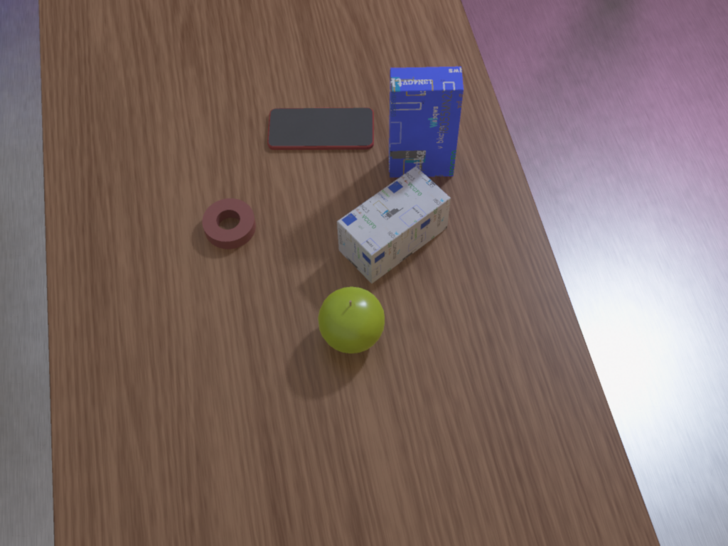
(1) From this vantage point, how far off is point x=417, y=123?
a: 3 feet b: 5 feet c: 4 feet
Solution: c
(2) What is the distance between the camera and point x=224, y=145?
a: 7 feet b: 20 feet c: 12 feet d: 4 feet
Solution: d
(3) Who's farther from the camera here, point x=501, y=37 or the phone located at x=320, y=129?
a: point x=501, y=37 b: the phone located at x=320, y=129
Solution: a
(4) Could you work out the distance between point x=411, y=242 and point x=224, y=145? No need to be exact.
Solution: 1 foot
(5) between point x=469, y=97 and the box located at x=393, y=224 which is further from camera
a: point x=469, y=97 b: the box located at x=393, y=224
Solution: a
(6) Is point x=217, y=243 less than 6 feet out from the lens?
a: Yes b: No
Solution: a
